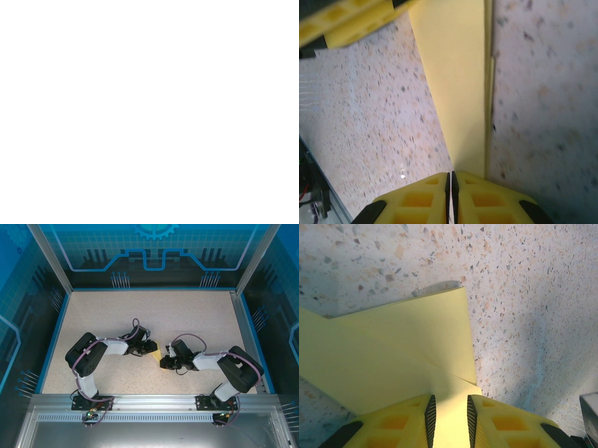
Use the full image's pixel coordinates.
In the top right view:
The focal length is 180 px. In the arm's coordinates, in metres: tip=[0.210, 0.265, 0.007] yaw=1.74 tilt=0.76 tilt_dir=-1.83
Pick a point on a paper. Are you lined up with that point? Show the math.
Paper: at (453, 70)
Going straight down, the gripper lands at: (456, 178)
Error right in the image ≈ 0.002 m
Error up in the image ≈ 0.054 m
Image right, in the arm's axes = (cos(yaw), sin(yaw)) = (cos(1.74), sin(1.74)) = (-0.168, 0.986)
Image up, in the arm's axes = (-sin(yaw), cos(yaw)) = (-0.986, -0.168)
Move = error right × image right + error up × image up = 0.002 × (-0.168, 0.986) + 0.054 × (-0.986, -0.168) = (-0.054, -0.007) m
New position = tip + move = (0.210, 0.265) + (-0.054, -0.007) = (0.156, 0.258) m
Distance to move = √((-0.054)² + (-0.007)²) = 0.054 m
Lined up (within 0.02 m)? 0.054 ≥ 0.02, so no
